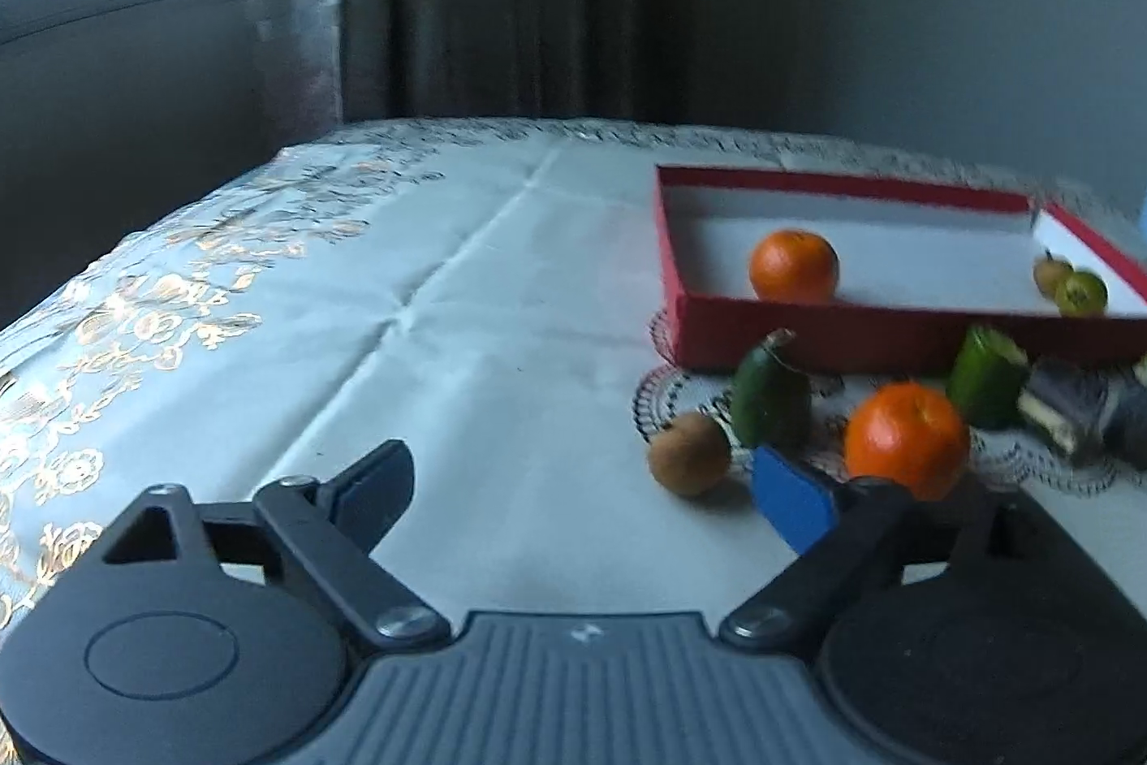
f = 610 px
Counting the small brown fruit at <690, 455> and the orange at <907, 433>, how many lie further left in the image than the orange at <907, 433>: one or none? One.
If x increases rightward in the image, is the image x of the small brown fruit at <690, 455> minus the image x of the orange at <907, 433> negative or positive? Negative.
